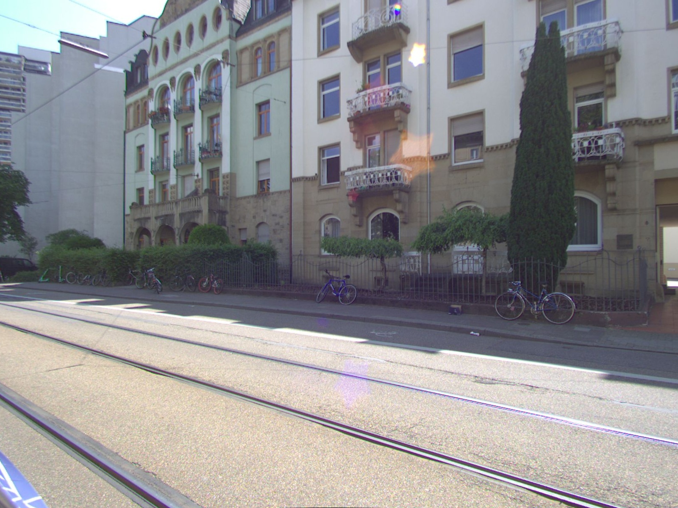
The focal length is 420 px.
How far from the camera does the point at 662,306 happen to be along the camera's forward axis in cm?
1259

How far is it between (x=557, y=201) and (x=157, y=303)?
44.2ft

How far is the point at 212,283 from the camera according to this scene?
17672 millimetres

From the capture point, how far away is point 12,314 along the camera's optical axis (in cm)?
1173

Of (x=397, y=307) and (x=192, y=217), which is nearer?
(x=397, y=307)

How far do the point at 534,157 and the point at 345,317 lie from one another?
6.21m

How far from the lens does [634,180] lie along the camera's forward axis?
13729mm

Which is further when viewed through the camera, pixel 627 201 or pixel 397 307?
pixel 627 201

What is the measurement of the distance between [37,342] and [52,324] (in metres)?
2.67

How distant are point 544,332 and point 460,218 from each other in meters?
4.47

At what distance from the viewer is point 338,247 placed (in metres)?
15.6

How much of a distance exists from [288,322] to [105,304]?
8453mm

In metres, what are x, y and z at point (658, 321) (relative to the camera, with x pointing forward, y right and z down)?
(9.98, 7.45, 1.52)

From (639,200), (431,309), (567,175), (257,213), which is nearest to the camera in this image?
(567,175)

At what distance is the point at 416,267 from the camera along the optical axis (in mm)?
15498

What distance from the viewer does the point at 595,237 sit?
15.0 m

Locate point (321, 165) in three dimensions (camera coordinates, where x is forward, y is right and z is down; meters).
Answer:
(22.76, -0.94, -4.62)

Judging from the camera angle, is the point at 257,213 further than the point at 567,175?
Yes

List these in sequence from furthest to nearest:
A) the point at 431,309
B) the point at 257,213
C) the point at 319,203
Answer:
the point at 257,213 → the point at 319,203 → the point at 431,309

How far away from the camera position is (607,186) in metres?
13.8

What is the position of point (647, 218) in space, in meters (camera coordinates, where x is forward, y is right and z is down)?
(13.58, 9.81, -1.11)

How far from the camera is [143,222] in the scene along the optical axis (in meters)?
29.6

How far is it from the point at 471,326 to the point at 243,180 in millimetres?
19794
